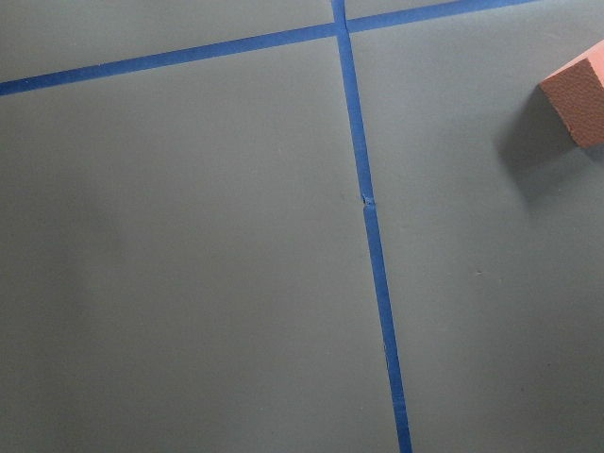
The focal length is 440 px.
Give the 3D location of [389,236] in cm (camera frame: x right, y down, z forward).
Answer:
(6.8, 0.6, 34.4)

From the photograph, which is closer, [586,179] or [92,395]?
[586,179]

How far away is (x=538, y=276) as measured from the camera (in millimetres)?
343

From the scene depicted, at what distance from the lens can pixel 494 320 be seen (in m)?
0.347

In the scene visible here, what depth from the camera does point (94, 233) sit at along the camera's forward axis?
34.9 centimetres

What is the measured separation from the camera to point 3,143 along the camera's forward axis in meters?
0.346

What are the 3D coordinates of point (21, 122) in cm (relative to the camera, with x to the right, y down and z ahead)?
(-22.1, -8.4, 34.4)

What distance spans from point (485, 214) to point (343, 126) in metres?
0.130

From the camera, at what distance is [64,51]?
34.0 cm

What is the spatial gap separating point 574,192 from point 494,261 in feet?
0.264

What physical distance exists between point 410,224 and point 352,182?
0.182 ft

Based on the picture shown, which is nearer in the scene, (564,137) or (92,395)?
(564,137)

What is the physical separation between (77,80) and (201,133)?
105 millimetres

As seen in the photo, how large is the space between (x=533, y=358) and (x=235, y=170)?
0.279 m

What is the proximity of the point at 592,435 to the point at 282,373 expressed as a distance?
255 mm

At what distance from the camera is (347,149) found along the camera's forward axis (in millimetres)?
340

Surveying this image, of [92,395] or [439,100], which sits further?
[92,395]

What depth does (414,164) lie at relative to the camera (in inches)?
13.37

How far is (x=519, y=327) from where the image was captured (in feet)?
1.138

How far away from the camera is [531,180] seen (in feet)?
1.109

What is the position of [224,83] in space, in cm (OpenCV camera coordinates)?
(-6.0, -11.2, 33.8)
